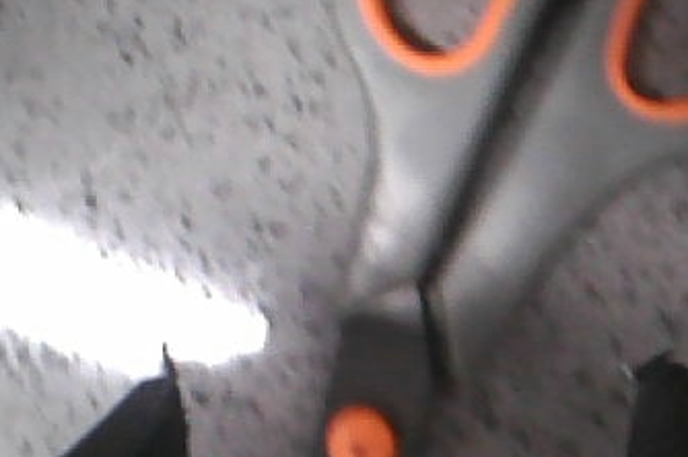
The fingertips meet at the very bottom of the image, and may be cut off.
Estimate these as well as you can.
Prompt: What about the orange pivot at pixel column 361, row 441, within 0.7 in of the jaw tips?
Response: No

